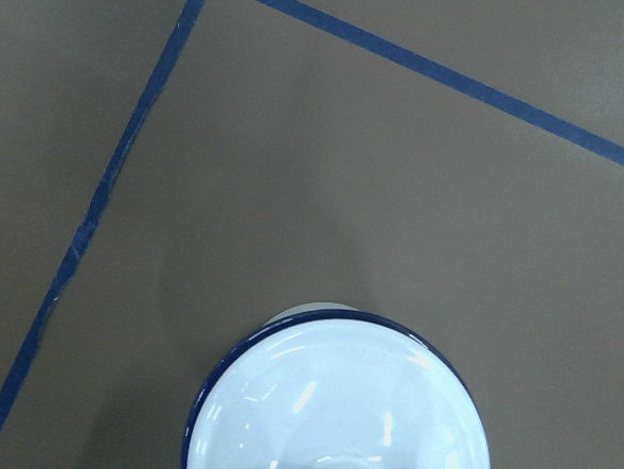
Where along the depth axis is pixel (30, 76), counting from the camera? Tell me briefly.
The camera is 280 mm from pixel (30, 76).
So how far away from us is pixel (598, 168) in this picture? Tell me briefly.
It's about 283 mm away.
Estimate the depth separation of pixel (465, 131) relative to pixel (227, 361). Tell me briefly.
95 mm farther.
Distance from pixel (282, 216) to pixel (30, 76)? Tell me briefly.
I'd say 166 mm.
How far is pixel (282, 216) from where the picture was taken? Tell me briefly.
Pixel (282, 216) sits about 279 mm away.
How far apart are pixel (265, 42) and pixel (598, 168) in real space, point to point? Tell me briefly.
roughly 204 mm
For this image, determine the depth of pixel (265, 42). Tell me briefly.
It's about 283 mm away.
If I'm looking through this camera, how far away is pixel (192, 21)? Tell me briefly.
About 282 mm from the camera.
